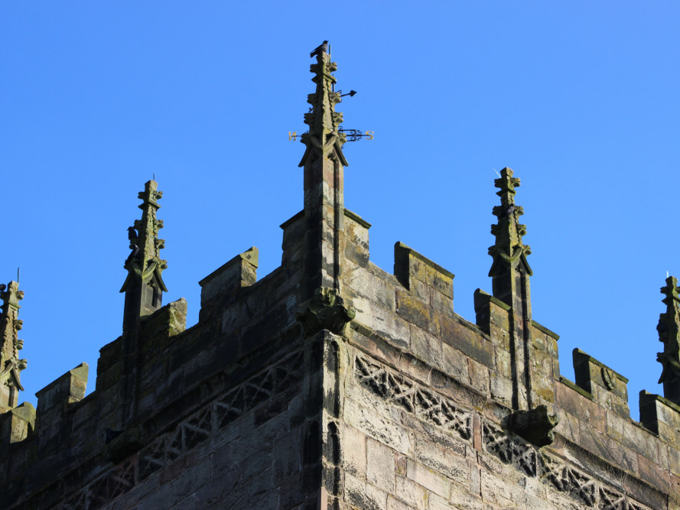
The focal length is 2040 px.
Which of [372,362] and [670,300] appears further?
[670,300]

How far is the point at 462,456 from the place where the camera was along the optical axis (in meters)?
23.5

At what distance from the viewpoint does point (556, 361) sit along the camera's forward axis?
2569cm

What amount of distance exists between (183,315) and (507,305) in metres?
4.02

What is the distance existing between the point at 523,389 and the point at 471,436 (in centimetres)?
133

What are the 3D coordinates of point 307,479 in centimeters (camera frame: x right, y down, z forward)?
(-34, 239, 2169)

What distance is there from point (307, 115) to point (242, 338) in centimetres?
282

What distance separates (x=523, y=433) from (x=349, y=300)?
2865mm

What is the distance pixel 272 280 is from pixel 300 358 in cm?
144

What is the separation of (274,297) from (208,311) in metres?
1.36

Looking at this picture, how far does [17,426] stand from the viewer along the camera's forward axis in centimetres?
2721

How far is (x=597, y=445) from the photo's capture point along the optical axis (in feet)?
83.5

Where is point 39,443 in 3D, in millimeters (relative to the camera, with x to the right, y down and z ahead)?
(-3912, 2449, 26569)

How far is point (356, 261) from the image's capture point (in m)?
23.6

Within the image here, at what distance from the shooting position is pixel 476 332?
2476 centimetres

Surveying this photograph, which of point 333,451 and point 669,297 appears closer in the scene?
point 333,451

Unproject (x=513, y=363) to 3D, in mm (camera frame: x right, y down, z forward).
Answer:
(2118, 1325, 24936)

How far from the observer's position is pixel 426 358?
2377cm

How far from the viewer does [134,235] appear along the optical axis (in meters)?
26.7

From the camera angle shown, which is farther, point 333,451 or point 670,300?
point 670,300

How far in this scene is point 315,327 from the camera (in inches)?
894
